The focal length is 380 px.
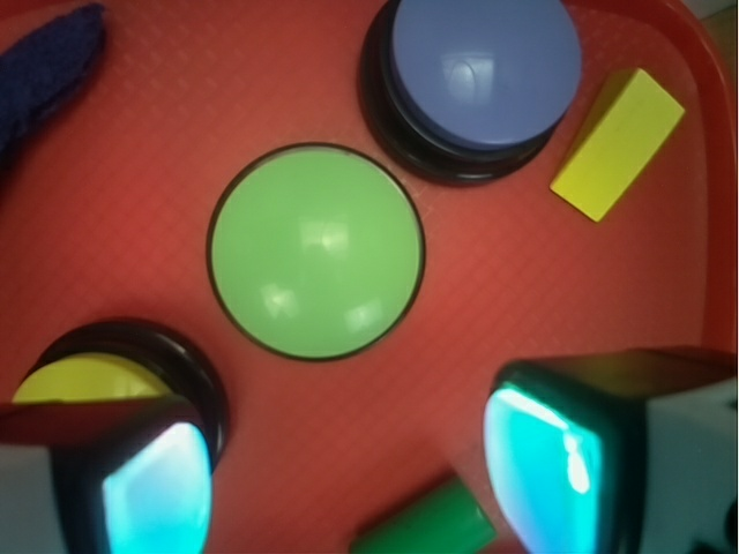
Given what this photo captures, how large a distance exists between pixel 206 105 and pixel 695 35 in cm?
23.6

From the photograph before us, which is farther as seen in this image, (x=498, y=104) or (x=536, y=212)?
(x=536, y=212)

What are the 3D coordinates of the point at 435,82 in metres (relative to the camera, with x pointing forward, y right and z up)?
(0.127, 0.029, 0.068)

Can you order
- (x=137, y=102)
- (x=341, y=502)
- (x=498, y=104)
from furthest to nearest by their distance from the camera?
(x=341, y=502), (x=137, y=102), (x=498, y=104)

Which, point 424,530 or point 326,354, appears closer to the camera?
point 326,354

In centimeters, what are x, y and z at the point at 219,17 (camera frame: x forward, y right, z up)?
(14.9, -5.4, 10.9)

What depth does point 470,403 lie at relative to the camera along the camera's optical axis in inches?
6.81

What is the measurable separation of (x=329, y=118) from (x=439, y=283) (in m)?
0.08

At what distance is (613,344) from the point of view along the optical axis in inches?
6.97

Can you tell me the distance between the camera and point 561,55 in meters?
0.13

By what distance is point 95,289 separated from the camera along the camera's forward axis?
0.15 meters

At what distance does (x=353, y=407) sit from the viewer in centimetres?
16.8

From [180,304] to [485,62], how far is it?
14.8 cm

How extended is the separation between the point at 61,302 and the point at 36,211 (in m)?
0.04

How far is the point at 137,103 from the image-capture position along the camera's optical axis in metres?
0.15

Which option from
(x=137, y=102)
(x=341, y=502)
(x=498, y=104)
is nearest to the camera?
(x=498, y=104)

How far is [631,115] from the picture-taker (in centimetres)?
14.8

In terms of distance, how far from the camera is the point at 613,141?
153 millimetres

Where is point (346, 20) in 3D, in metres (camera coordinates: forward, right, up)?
(0.153, -0.002, 0.110)

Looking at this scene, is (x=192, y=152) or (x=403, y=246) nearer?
(x=403, y=246)

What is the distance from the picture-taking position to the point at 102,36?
14.0 cm

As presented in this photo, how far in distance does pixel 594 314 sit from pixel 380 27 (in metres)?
0.16

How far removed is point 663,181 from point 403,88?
0.465 ft
